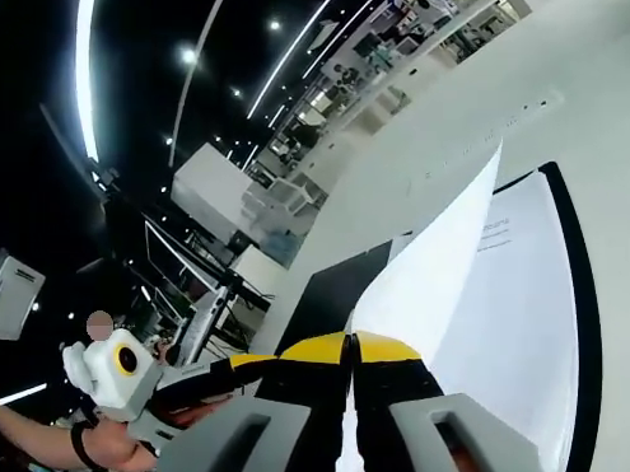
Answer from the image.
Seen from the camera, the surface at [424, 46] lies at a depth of 2.03 m.
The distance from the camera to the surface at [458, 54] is 2.91 m.
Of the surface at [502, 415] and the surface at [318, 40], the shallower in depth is the surface at [502, 415].
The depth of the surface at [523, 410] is 0.09 m.
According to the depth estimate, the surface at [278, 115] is 5.09 m from the camera.
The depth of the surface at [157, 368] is 0.21 m.
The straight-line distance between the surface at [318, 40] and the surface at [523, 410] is 6.21 m.
